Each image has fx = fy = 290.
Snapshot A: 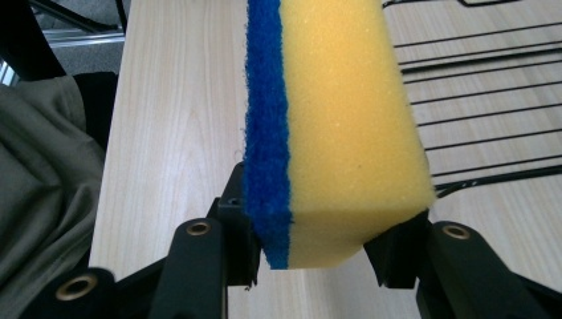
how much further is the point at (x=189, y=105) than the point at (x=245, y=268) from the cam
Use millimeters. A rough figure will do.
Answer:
171
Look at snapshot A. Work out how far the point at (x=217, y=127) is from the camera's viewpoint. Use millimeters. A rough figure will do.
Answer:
237
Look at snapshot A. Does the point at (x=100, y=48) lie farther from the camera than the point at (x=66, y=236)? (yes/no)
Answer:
Yes
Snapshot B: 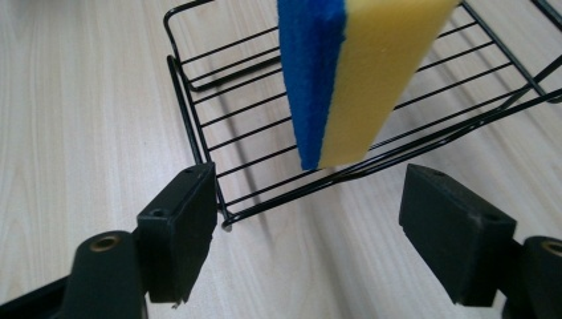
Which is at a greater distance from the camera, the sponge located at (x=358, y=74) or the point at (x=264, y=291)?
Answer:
point at (x=264, y=291)
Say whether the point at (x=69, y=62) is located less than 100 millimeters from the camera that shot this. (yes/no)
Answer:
No
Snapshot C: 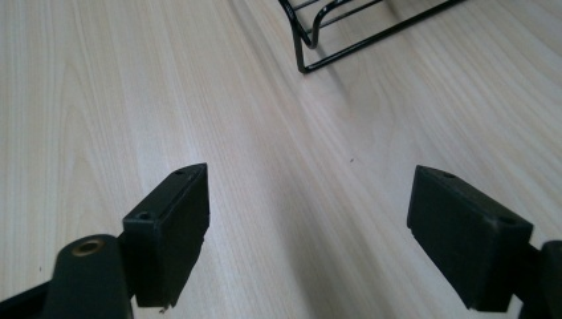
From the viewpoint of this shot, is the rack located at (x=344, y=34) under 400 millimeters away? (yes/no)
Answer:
Yes
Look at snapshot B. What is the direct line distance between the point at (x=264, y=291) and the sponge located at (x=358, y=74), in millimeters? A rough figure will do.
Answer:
142
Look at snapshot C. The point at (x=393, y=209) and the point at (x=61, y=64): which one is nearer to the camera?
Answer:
point at (x=393, y=209)
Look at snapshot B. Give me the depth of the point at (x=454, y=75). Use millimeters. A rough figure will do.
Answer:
213
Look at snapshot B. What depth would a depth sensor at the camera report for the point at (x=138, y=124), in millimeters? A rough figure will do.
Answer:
226
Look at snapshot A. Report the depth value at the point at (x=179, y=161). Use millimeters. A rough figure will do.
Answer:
225
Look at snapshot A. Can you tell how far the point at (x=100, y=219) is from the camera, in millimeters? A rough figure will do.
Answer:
207
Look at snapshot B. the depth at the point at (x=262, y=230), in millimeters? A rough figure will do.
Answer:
186
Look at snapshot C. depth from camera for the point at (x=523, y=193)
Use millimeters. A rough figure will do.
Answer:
140
